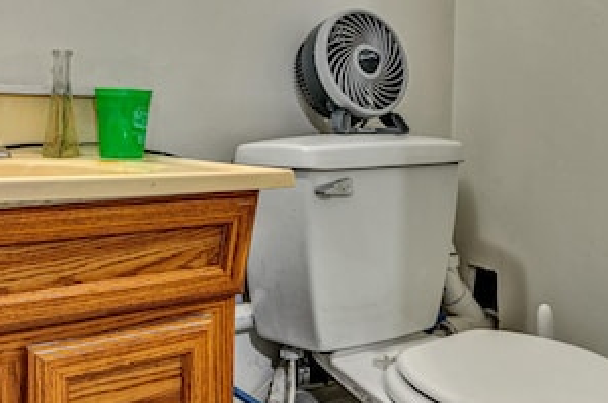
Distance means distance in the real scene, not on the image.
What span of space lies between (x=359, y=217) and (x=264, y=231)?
6.8 inches

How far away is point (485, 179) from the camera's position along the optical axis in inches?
67.8

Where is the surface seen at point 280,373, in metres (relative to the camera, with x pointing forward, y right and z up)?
(1.35, -0.05, -0.32)

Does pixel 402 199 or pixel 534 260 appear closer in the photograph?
pixel 402 199

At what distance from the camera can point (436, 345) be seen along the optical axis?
1.23 metres

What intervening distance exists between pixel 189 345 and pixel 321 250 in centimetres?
43

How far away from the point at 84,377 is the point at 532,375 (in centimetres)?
69

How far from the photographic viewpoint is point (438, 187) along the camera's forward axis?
139cm

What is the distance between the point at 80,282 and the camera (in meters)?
0.77

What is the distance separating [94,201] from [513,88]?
1.17 metres

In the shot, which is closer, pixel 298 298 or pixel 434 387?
pixel 434 387

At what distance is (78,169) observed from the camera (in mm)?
960

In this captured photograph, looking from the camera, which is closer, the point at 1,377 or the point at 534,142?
the point at 1,377

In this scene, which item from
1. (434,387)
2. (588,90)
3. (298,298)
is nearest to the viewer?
(434,387)

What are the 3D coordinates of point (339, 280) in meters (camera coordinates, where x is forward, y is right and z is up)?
(1.27, 0.06, -0.14)

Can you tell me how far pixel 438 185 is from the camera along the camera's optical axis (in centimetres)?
139

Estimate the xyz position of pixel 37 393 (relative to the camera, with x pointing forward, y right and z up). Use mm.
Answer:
(739, -281, -201)

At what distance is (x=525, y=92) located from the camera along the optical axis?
1.62 metres

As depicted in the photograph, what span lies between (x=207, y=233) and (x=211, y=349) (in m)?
0.14

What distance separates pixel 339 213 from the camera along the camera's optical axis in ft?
4.13

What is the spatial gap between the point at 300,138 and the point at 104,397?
0.69m

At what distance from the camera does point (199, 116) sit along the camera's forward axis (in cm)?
136

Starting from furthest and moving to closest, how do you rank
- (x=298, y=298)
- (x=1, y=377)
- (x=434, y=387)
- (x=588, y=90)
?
(x=588, y=90), (x=298, y=298), (x=434, y=387), (x=1, y=377)
